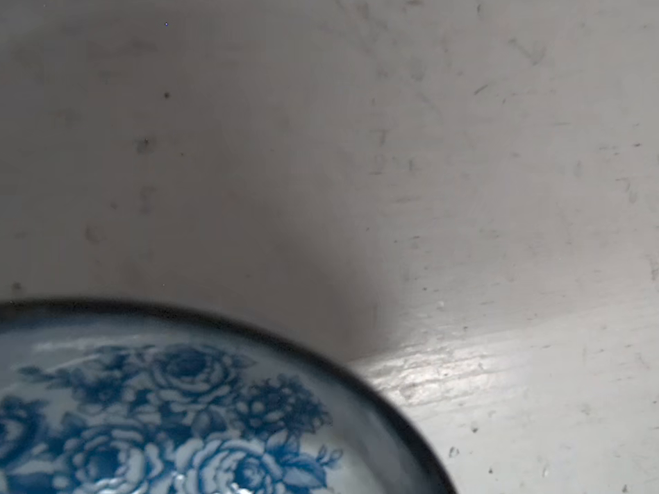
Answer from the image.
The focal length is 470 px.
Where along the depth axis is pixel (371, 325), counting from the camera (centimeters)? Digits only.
12.4
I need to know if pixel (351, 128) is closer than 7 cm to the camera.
No
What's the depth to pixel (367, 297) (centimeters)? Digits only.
12.2
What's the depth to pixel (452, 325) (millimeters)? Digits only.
126
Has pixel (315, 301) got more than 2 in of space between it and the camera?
Yes
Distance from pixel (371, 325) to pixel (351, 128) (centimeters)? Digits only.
4.7
